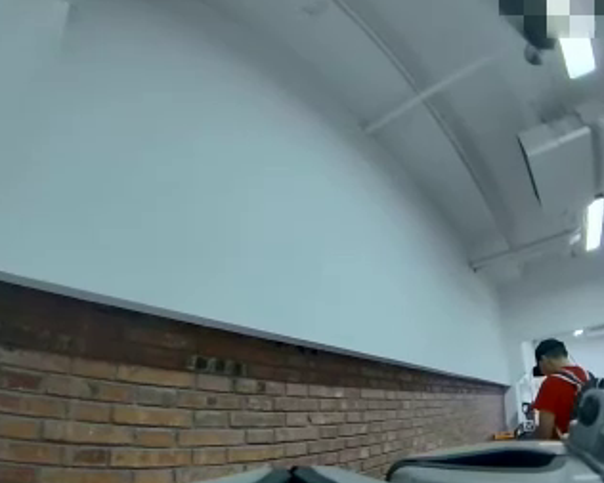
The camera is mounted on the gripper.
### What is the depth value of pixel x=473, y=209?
About 3.033 m.

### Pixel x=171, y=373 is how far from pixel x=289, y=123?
About 1.285 m.

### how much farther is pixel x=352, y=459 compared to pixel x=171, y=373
About 0.311 m.

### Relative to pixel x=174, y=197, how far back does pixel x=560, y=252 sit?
About 3.021 m.

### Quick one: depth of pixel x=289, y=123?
About 1.506 m.

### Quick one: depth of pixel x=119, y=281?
About 0.638 m.

